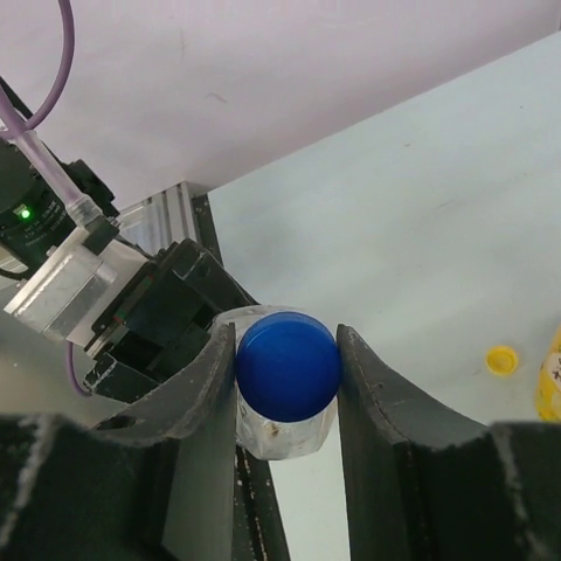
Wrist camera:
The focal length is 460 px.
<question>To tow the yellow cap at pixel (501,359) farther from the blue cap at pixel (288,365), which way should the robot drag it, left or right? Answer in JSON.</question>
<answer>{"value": "right"}</answer>
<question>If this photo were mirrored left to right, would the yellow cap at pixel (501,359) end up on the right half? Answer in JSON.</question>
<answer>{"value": "no"}</answer>
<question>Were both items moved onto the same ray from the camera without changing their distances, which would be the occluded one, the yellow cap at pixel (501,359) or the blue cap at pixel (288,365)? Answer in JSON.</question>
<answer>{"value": "the yellow cap"}</answer>
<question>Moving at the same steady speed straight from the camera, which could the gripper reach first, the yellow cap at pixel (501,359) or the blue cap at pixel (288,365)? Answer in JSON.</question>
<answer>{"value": "the blue cap"}</answer>
